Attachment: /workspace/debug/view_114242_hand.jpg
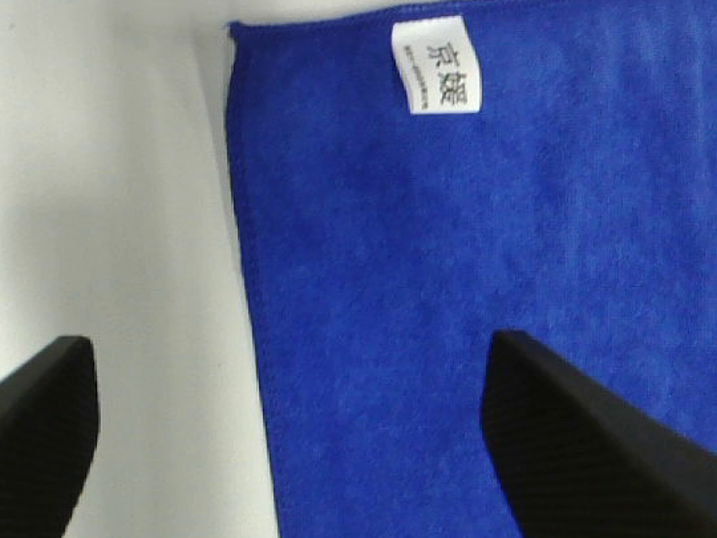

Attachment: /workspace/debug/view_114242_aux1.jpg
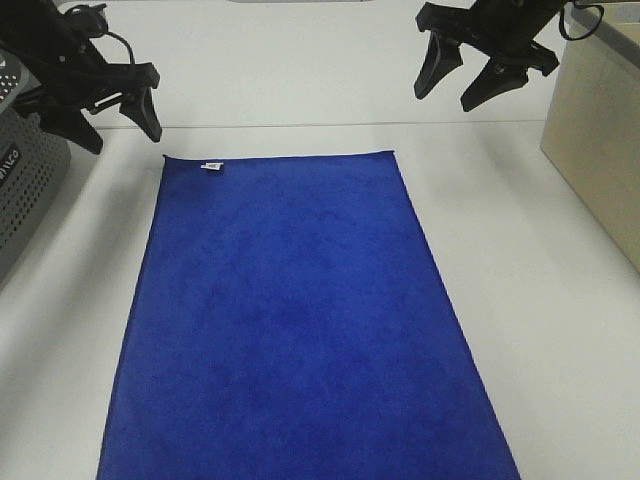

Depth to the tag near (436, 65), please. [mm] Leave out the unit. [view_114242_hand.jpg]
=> 213
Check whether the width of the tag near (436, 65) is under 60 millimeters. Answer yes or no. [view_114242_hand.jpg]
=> Yes.
